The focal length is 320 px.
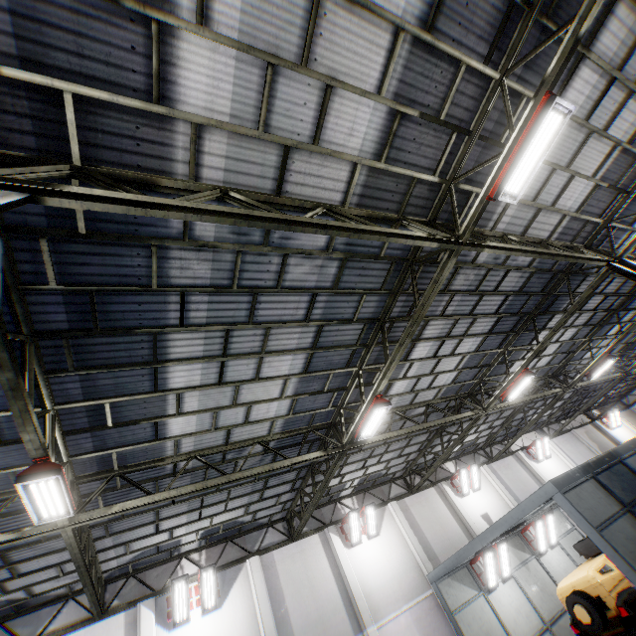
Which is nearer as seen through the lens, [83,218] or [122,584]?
[83,218]

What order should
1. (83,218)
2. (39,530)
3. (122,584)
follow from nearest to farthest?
(83,218)
(39,530)
(122,584)

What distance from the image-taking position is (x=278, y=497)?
13.9 metres

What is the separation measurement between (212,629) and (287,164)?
1604 cm

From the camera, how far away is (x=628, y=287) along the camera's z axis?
1521 cm

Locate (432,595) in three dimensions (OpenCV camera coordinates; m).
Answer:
(5.31, 12.85, 14.71)

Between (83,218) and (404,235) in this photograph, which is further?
(404,235)

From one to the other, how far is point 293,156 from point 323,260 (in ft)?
7.33

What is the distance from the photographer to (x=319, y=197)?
5.99m

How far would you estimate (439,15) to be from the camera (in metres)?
4.92

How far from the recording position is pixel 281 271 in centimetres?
660

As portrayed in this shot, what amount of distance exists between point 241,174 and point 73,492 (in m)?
8.44

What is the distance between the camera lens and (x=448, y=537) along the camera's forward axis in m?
17.1

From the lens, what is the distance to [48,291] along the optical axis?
512 centimetres

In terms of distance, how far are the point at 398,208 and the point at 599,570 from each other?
14139mm

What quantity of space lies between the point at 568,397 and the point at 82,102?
102 feet

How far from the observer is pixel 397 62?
16.7ft

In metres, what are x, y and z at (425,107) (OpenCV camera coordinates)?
(1.95, -3.80, 5.75)

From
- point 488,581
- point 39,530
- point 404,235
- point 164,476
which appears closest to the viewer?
point 404,235

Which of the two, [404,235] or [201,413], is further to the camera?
[201,413]

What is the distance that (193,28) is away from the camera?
3881 millimetres

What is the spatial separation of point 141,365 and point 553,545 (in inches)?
825

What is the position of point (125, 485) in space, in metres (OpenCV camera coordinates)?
(-5.44, 4.74, 9.00)
